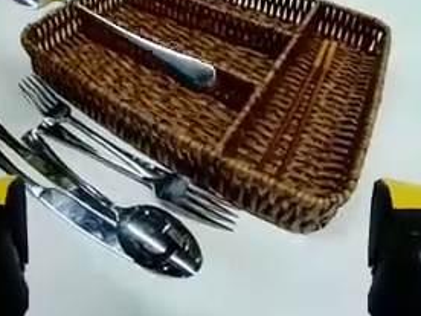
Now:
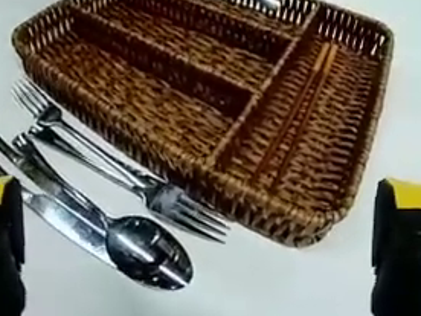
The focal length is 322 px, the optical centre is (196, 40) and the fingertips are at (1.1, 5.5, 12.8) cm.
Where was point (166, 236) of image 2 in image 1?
[176, 225]
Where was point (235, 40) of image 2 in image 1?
[238, 38]
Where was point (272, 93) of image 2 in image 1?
[274, 88]
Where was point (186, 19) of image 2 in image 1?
[190, 19]
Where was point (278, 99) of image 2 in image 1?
[280, 94]
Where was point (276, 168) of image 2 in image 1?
[281, 158]
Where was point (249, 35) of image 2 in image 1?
[251, 34]
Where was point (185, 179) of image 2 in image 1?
[193, 167]
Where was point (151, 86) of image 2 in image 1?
[158, 82]
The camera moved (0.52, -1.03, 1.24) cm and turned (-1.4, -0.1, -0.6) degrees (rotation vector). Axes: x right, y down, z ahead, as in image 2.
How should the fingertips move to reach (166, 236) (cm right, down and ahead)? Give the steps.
Match in image 1: (176, 225)
Lens distortion: too large to triangulate
Depth by eye ≈ 19.6 cm
Right of the camera ≈ -2.1 cm
Down from the camera ≈ 13.8 cm
Offset = (right, down, depth) − fingertips = (-2.1, 13.8, 19.6) − (1.1, 5.5, 12.8) = (-3.2, 8.3, 6.8) cm
Between the fingers? no
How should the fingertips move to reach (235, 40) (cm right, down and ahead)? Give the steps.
Match in image 1: (238, 38)
Lens distortion: small
With the camera's turn undone = (238, 38) rotated by (1.4, 0.1, 0.6) degrees = (239, 31)
Disparity in y = 31 − 40 = -9 px, too small to triangulate
Depth by eye ≈ 34.9 cm
Right of the camera = (x − centre x) × depth ÷ focal length = (235 − 196) × 34.9 ÷ 322 = 4.2 cm
Down from the camera = (y − centre y) × depth ÷ focal length = (40 − 40) × 34.9 ÷ 322 = 0.0 cm
Offset = (right, down, depth) − fingertips = (4.2, 0.0, 34.9) − (1.1, 5.5, 12.8) = (3.1, -5.5, 22.1) cm
Between the fingers? no
